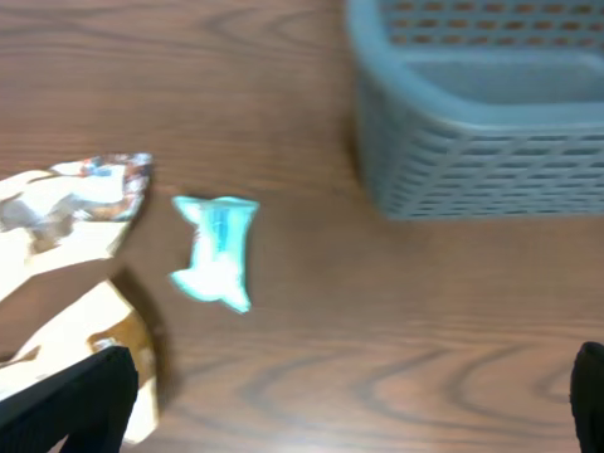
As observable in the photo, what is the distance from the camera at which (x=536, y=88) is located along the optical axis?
502mm

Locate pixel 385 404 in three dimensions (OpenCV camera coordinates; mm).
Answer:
(85, 181, 408)

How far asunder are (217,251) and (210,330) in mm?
86

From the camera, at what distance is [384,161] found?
339 millimetres

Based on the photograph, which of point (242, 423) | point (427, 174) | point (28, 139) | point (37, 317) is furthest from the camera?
point (28, 139)

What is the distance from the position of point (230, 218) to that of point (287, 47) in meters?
0.27

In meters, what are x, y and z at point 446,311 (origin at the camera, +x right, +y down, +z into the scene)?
(0.159, 0.093, 0.439)

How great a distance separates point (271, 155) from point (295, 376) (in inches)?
10.02

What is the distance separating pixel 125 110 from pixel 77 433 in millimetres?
499

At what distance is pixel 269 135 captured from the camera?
508 mm

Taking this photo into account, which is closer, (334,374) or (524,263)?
(334,374)

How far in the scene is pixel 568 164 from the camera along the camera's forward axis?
11.67 inches

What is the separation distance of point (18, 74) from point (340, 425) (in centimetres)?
56.9

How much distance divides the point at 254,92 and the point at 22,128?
11.05 inches

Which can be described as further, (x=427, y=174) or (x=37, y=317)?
(x=37, y=317)

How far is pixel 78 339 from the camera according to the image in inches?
15.84

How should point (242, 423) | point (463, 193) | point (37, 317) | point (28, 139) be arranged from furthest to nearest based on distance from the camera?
1. point (28, 139)
2. point (37, 317)
3. point (242, 423)
4. point (463, 193)

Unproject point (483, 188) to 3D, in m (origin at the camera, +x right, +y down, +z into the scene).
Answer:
(0.161, -0.034, 0.350)

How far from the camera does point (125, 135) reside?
50.7 centimetres

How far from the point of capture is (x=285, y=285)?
17.63 inches

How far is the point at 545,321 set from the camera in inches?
17.13

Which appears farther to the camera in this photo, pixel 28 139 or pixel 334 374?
pixel 28 139

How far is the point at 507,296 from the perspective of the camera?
1.458ft
